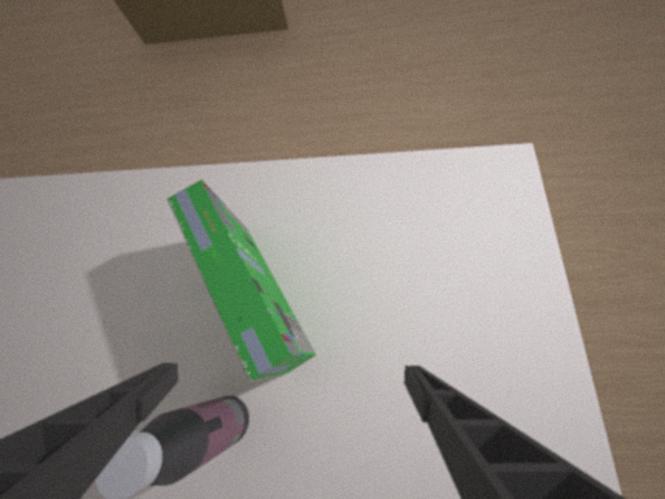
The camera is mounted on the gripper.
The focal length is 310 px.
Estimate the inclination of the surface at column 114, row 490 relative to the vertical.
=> 90°
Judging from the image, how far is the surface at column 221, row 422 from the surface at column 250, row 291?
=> 11.2 centimeters
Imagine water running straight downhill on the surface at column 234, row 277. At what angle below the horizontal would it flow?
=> 0°
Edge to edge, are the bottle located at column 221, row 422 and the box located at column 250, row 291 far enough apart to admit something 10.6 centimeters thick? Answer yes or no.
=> no
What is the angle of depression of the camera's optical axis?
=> 70°
